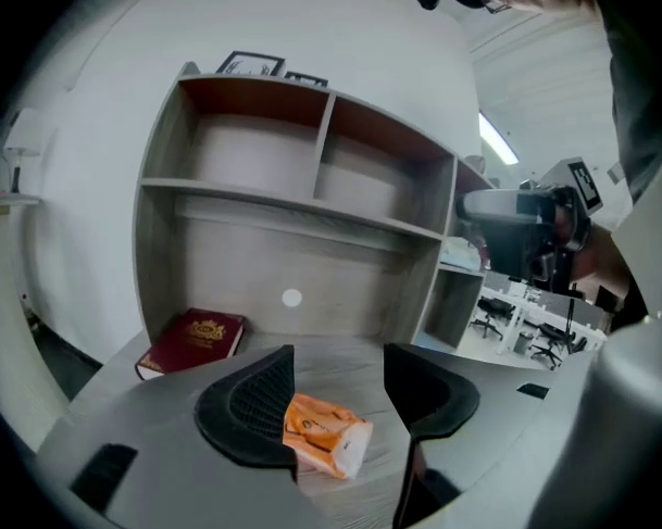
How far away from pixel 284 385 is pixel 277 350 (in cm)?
2.0

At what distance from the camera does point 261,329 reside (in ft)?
1.338

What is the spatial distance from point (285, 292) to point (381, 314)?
0.978 ft

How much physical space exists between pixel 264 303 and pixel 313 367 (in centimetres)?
19.5

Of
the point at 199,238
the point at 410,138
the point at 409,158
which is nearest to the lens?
the point at 410,138

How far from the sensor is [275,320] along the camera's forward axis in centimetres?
41.3

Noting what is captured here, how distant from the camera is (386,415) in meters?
0.221

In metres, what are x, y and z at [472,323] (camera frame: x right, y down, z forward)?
(2.423, 1.010, 2.191)

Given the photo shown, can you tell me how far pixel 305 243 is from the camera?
390 millimetres

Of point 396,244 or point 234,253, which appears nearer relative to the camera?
point 234,253

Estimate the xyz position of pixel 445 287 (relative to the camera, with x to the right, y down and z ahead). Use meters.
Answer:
(0.423, 0.084, 0.531)

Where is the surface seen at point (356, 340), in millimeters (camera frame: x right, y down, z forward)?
(73, 226, 456)

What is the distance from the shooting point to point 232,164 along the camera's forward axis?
30.7cm

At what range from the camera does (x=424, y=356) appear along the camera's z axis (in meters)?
0.063

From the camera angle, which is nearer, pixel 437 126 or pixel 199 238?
pixel 199 238

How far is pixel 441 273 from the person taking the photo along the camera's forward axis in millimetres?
513

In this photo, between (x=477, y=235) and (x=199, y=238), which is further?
(x=199, y=238)

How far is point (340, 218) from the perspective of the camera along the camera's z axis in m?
0.360

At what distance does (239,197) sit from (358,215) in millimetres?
213

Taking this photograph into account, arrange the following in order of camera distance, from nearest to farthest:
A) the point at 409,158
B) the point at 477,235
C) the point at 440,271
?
the point at 477,235 < the point at 409,158 < the point at 440,271

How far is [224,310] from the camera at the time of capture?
14.70 inches

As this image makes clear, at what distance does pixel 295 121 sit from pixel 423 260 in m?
0.459

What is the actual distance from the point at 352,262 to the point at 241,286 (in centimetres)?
28.6
